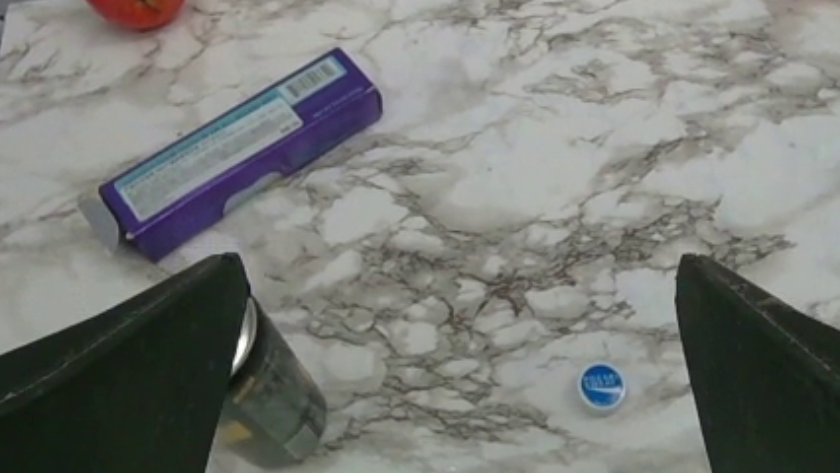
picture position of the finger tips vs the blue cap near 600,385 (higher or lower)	higher
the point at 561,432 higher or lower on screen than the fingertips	lower
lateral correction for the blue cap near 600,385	right
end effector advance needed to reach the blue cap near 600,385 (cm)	11.6
